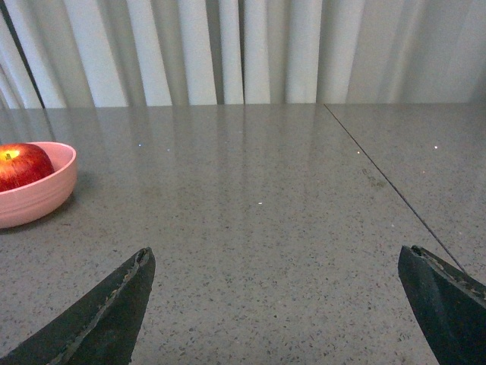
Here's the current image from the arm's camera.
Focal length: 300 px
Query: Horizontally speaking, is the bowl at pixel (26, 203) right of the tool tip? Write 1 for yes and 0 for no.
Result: 0
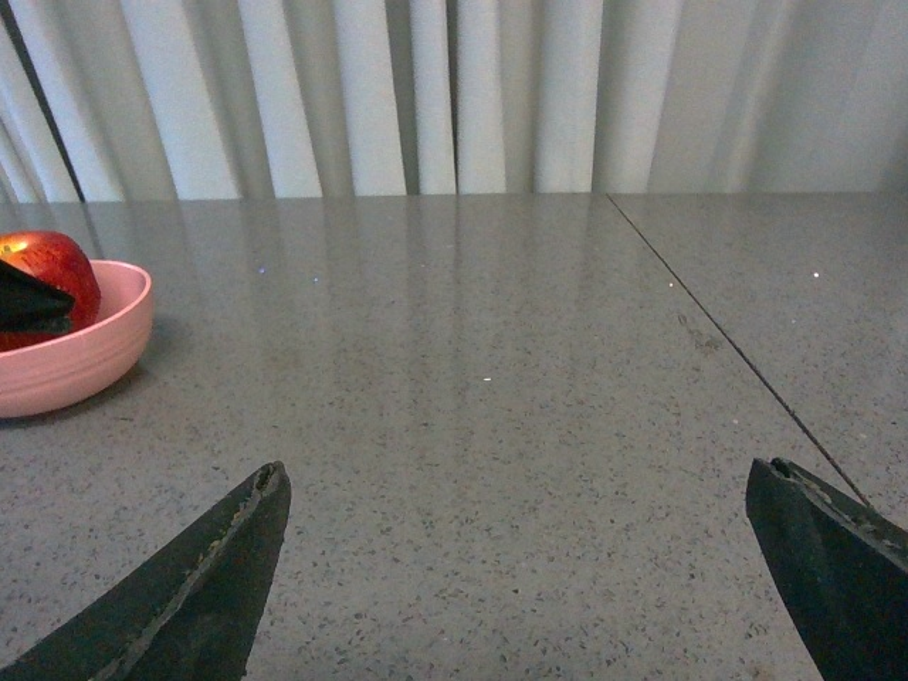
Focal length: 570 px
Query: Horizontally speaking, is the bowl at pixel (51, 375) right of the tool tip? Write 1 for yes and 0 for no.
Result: 0
